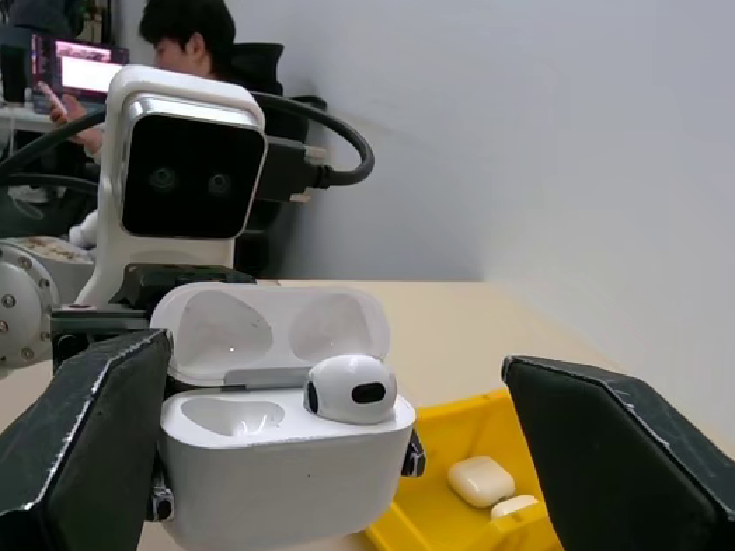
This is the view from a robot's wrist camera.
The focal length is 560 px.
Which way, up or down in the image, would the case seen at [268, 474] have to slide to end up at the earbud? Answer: up
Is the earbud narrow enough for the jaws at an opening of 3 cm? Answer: yes
